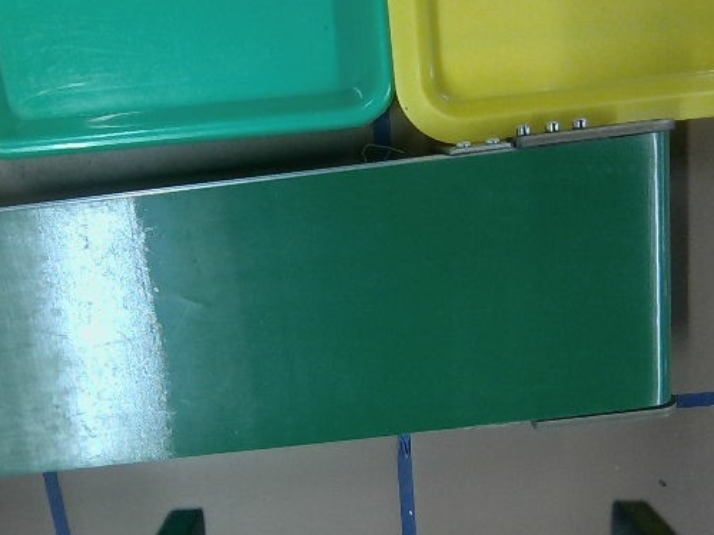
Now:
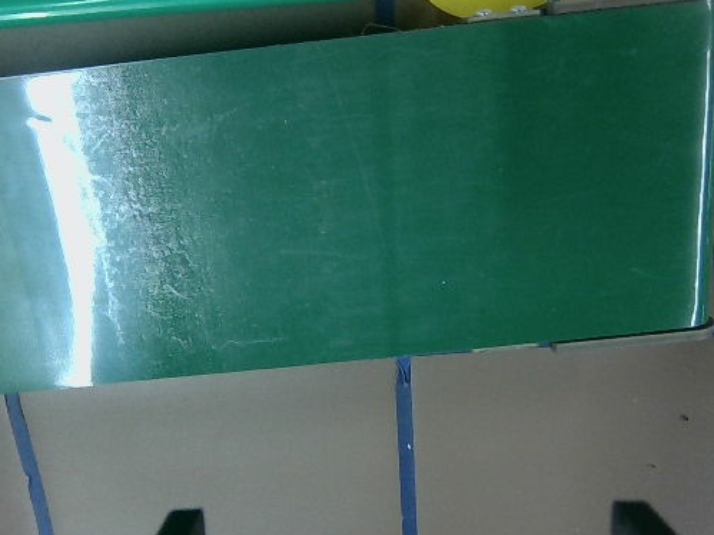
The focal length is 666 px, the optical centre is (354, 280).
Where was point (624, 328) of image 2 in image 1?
[595, 409]
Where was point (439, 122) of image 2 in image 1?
[428, 236]
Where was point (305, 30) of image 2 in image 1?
[313, 151]
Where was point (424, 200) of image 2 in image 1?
[416, 302]
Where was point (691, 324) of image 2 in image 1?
[657, 403]
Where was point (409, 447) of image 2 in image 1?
[411, 513]
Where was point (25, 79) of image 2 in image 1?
[78, 206]
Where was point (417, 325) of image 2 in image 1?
[413, 408]
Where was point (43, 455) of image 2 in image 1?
[76, 524]
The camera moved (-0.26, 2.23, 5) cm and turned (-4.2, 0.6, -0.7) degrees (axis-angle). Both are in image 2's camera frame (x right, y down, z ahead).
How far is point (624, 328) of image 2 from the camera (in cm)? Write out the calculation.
Same point in image 1: (595, 409)
Lens distortion: small
Without the rotation = (595, 409) rotated by (4.2, -0.6, 0.7) degrees = (583, 361)
Disparity in x = 583 - 624 = -41 px
Pixels from centre = 583 - 354 = 229 px
Depth = (focal length * move right - pixels from centre * move ahead) / disparity = (666 * (-0.26) - 229 * 5) / (-41) = (-173.16 - 1145) / (-41) = -1318.16 / (-41) = 32.2 cm
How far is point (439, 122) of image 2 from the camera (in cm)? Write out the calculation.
Same point in image 1: (428, 236)
Lens distortion: small
Without the rotation = (428, 236) rotated by (4.2, -0.6, 0.7) degrees = (422, 188)
Disparity in y = 188 - 122 = 66 px
Pixels from centre = 188 - 280 = -92 px
Depth = (focal length * move down - pixels from centre * move ahead) / disparity = (666 * 2.23 - (-92) * 5) / 66 = (1485.18 - (-460)) / 66 = 1945.18 / 66 = 29.5 cm
